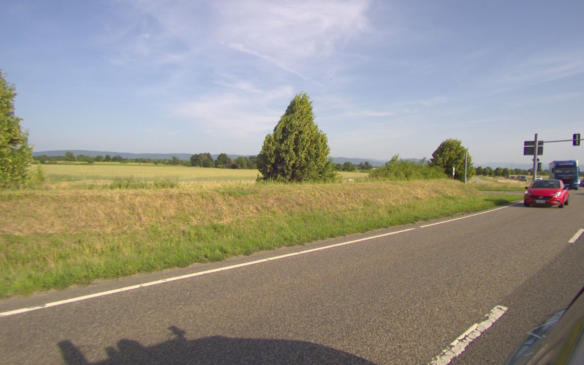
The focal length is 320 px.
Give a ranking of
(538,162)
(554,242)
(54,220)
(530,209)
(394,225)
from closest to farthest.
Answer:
(54,220) < (554,242) < (394,225) < (530,209) < (538,162)

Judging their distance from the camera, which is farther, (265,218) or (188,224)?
(265,218)

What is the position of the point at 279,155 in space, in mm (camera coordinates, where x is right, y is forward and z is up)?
(-776, 19182, 1570)

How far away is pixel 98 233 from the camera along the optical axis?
6088 millimetres

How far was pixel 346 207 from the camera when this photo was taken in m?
11.3

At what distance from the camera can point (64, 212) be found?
613cm

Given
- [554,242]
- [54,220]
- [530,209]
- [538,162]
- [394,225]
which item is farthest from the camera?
[538,162]

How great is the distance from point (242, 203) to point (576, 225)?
409 inches

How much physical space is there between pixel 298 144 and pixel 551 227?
1181 cm

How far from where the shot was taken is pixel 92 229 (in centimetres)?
611

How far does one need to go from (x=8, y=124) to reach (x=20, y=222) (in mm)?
4377

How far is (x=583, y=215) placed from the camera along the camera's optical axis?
12.9m

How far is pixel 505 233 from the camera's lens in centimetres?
865

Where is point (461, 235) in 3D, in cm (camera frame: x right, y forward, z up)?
(442, 839, -133)

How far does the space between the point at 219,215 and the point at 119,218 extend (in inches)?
91.0

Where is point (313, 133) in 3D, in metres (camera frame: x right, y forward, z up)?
(1.28, 18.88, 2.86)

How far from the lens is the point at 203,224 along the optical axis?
7490 millimetres

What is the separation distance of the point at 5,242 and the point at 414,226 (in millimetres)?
9802

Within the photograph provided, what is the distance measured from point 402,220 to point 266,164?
9.97 metres

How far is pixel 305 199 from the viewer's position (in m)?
10.5

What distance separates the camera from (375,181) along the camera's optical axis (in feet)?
52.9

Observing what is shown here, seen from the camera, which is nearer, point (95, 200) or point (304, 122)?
point (95, 200)

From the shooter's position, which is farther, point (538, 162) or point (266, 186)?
point (538, 162)
